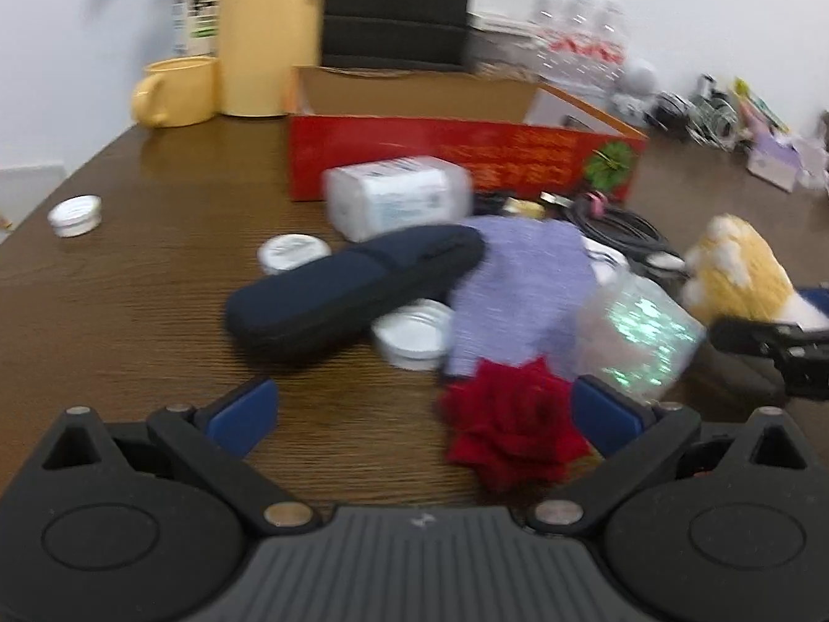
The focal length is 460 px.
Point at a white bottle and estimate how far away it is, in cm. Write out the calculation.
Location: (397, 199)
Endpoints: (326, 208), (471, 184)
Size in the image = sqrt((471 - 326)^2 + (208 - 184)^2) = 147 px
Real size: about 10.0 cm
Distance from the camera = focal length * real size / size in the image = 460 * 10.0 / 147 = 31.3 cm
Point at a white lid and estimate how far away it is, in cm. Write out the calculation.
Location: (413, 332)
Endpoints: (371, 329), (449, 339)
Size in the image = sqrt((449 - 371)^2 + (339 - 329)^2) = 79 px
Real size: about 3.7 cm
Distance from the camera = focal length * real size / size in the image = 460 * 3.7 / 79 = 21.5 cm
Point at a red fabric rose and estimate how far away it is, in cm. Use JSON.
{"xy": [512, 425], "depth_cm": 16.4}
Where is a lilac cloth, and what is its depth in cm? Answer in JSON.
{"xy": [515, 292], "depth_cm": 26.2}
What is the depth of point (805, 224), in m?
0.505
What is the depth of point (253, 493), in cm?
6.4
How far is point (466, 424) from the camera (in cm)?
17.1
